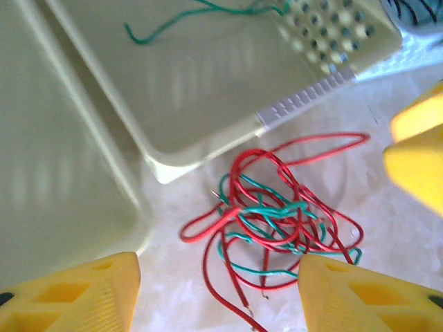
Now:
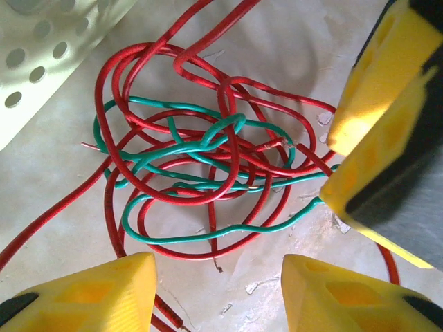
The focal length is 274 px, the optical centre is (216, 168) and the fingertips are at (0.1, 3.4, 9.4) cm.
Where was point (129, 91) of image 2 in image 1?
[244, 171]
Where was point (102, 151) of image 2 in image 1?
[221, 198]
